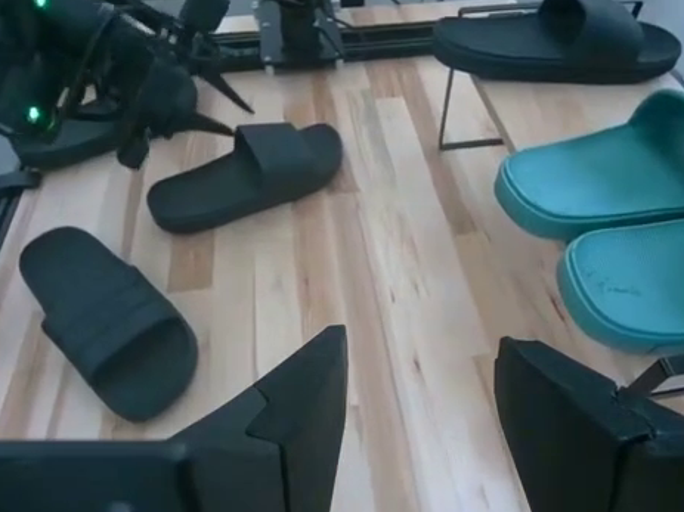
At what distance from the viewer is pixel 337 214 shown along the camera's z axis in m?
0.560

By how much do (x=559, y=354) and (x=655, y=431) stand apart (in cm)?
2.9

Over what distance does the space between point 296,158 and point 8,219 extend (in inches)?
13.48

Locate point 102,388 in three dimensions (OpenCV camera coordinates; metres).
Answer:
(-0.198, 0.111, 0.410)

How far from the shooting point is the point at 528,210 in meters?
0.318

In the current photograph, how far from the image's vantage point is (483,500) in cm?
36.6

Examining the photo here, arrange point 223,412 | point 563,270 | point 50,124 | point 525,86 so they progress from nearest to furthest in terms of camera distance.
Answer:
point 223,412, point 563,270, point 50,124, point 525,86

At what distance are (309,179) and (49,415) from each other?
1.121ft

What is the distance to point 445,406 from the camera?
41.4 cm

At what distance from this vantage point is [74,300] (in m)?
0.431

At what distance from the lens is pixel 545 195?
1.055 feet

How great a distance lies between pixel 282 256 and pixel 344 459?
22.5cm

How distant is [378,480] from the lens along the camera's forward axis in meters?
0.380

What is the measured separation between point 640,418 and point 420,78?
73.4 centimetres

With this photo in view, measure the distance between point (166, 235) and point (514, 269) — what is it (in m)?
0.387

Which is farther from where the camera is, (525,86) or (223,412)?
(525,86)

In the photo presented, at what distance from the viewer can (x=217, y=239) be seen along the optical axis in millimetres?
546

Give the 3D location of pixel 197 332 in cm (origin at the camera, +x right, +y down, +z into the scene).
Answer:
(-13.9, 7.4, 47.3)

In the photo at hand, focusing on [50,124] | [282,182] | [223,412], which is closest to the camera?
[223,412]

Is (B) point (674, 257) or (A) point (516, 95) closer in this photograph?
(B) point (674, 257)

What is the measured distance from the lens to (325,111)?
0.686 meters

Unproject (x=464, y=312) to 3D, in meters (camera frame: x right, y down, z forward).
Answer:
(0.123, 0.056, 0.472)

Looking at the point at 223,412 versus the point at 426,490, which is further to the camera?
the point at 426,490
